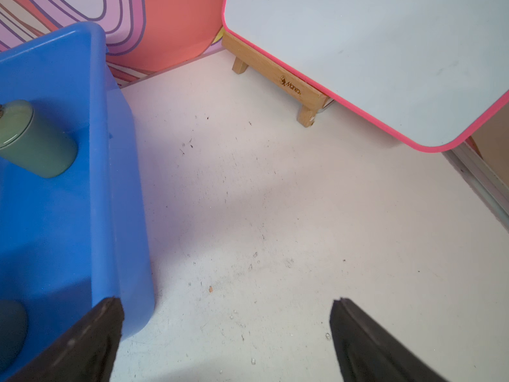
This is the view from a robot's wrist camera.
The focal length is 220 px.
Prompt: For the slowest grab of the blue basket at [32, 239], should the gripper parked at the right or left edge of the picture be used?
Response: right

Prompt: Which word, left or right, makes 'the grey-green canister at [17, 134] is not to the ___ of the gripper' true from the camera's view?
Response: right

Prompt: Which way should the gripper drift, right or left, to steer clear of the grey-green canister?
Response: right

